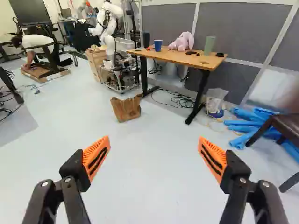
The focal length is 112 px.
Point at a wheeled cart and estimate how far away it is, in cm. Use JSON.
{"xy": [121, 74], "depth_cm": 169.3}
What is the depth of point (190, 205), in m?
0.772
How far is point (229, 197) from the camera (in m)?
0.091
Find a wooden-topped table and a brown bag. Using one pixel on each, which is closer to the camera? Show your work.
Wooden-topped table: pixel (180, 58), depth ≈ 112.5 cm
Brown bag: pixel (126, 109), depth ≈ 133.5 cm
Depths: 112.5 < 133.5
Closer: wooden-topped table
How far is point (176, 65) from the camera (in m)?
1.681
